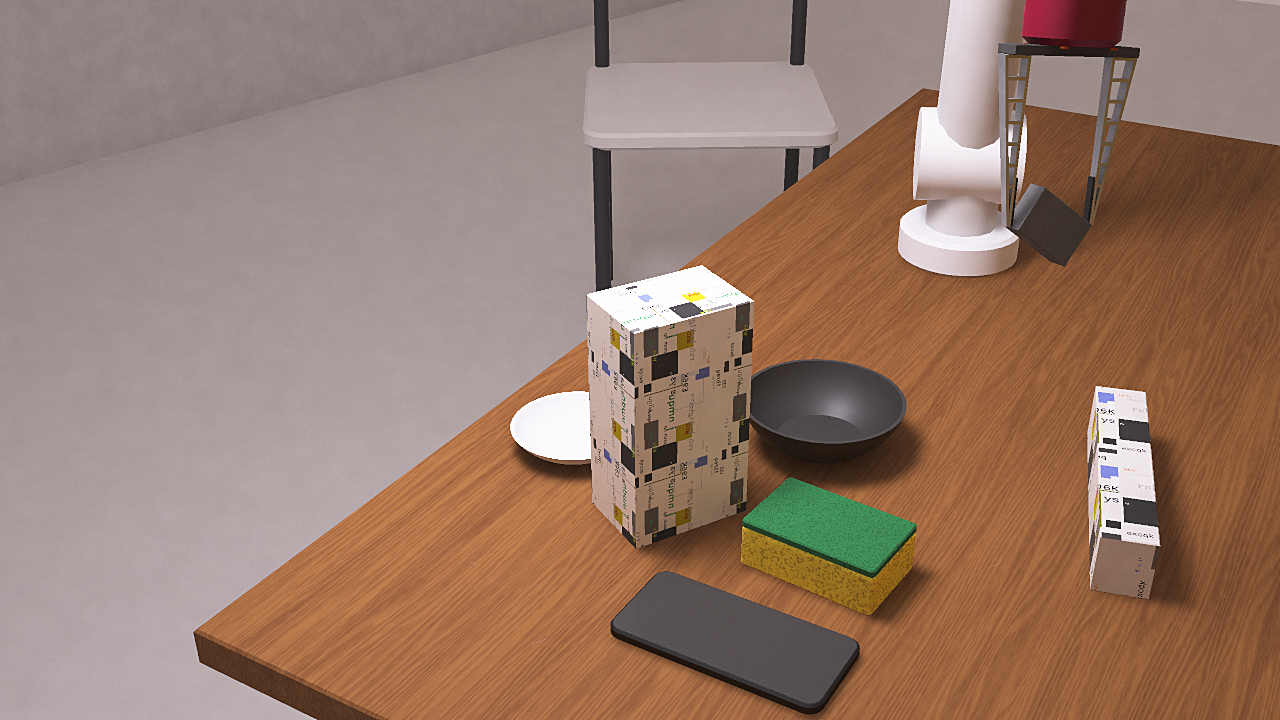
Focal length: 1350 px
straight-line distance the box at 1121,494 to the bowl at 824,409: 25.6 cm
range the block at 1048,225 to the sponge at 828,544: 24.9 cm
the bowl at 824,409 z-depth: 110.1 cm
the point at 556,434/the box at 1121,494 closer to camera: The box at 1121,494
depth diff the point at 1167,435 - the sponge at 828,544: 18.6 cm
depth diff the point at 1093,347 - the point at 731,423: 26.2 cm
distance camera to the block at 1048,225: 82.2 cm
